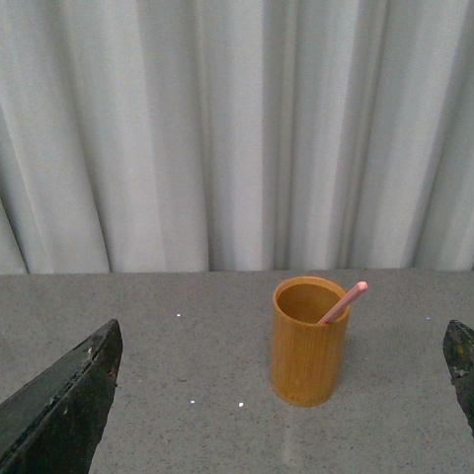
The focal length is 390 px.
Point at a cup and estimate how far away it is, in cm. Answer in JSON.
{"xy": [306, 355], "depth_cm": 40.4}
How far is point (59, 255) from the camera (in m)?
0.648
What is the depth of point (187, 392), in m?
0.466
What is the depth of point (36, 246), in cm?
65.1
